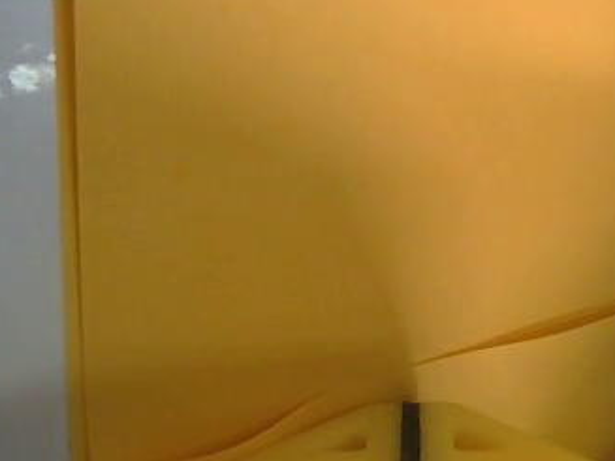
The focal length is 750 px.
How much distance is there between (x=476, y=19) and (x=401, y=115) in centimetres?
1.6

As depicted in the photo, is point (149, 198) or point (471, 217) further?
point (471, 217)

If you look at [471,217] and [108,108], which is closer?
[108,108]

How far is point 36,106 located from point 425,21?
1.71 inches

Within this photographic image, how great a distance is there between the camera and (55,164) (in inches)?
2.55

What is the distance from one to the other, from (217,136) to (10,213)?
1.9cm

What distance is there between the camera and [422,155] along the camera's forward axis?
0.290ft

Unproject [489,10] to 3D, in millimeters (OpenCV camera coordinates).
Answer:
(23, -27, 89)

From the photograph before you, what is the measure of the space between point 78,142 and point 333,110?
27mm

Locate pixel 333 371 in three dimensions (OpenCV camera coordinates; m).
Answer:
(0.003, 0.016, 0.088)

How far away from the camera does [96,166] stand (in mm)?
66

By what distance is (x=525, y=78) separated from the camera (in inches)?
3.77

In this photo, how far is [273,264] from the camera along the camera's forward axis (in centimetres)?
8.0

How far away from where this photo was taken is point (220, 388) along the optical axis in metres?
0.080

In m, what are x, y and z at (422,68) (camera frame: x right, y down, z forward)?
(0.013, -0.019, 0.085)

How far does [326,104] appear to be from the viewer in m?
0.078

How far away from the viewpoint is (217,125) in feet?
0.236

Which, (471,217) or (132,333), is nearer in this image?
(132,333)

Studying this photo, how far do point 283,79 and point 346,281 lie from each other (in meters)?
0.025

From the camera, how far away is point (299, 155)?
7.8cm

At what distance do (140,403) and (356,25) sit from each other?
0.143 ft
